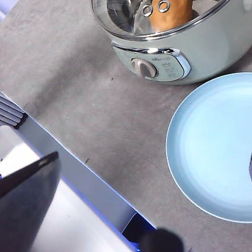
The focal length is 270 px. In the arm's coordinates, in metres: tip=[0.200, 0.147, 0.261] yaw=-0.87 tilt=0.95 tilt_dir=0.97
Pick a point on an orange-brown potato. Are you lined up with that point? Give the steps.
Orange-brown potato: pixel (171, 4)
Going straight down, the gripper lands at: (224, 224)
Gap right in the picture ≈ -0.026 m
Gap up in the picture ≈ 0.278 m
Picture right, in the arm's axes = (cos(yaw), sin(yaw)) = (cos(-0.87), sin(-0.87)) = (0.645, -0.764)
Picture up, in the arm's axes = (-sin(yaw), cos(yaw)) = (0.764, 0.645)
Move = gap right × picture right + gap up × picture up = -0.026 × (0.645, -0.764) + 0.278 × (0.764, 0.645) = (0.196, 0.199) m
Goal = tip + move = (0.200, 0.147) + (0.196, 0.199) = (0.396, 0.346) m
Length of the move = √(0.196² + 0.199²) = 0.279 m
Lined up (within 0.02 m)? 0.279 ≥ 0.02, so no
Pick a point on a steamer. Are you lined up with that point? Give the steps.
Steamer: pixel (218, 35)
Going straight down, the gripper lands at: (224, 224)
Gap right in the picture ≈ 0.032 m (as if seen from straight overhead; perspective puts the point's pixel left of the landing spot)
Gap up in the picture ≈ 0.207 m
Picture right, in the arm's axes = (cos(yaw), sin(yaw)) = (cos(-0.87), sin(-0.87)) = (0.645, -0.764)
Picture up, in the arm's axes = (-sin(yaw), cos(yaw)) = (0.764, 0.645)
Move = gap right × picture right + gap up × picture up = 0.032 × (0.645, -0.764) + 0.207 × (0.764, 0.645) = (0.179, 0.109) m
Goal = tip + move = (0.200, 0.147) + (0.179, 0.109) = (0.379, 0.256) m
Length of the move = √(0.179² + 0.109²) = 0.210 m
Lined up (within 0.02 m)? 0.210 ≥ 0.02, so no
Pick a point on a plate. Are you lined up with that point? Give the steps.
Plate: pixel (247, 138)
Going straight down, the gripper lands at: (224, 224)
Gap right in the picture ≈ 0.045 m
Gap up in the picture ≈ 0.105 m
Picture right, in the arm's axes = (cos(yaw), sin(yaw)) = (cos(-0.87), sin(-0.87)) = (0.645, -0.764)
Picture up, in the arm's axes = (-sin(yaw), cos(yaw)) = (0.764, 0.645)
Move = gap right × picture right + gap up × picture up = 0.045 × (0.645, -0.764) + 0.105 × (0.764, 0.645) = (0.109, 0.033) m
Goal = tip + move = (0.200, 0.147) + (0.109, 0.033) = (0.309, 0.180) m
Length of the move = √(0.109² + 0.033²) = 0.114 m
Lined up (within 0.02 m)? 0.114 ≥ 0.02, so no
